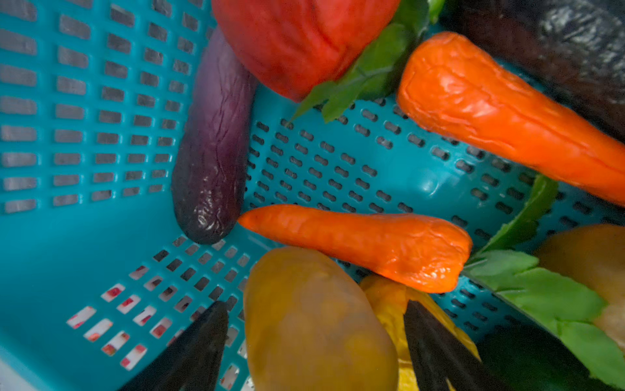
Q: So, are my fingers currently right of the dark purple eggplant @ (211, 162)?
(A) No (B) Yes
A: (B) Yes
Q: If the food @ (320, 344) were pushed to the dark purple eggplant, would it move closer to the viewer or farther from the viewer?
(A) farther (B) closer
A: (A) farther
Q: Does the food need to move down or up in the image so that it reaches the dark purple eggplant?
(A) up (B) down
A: (A) up
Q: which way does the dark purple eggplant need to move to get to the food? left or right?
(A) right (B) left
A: (A) right
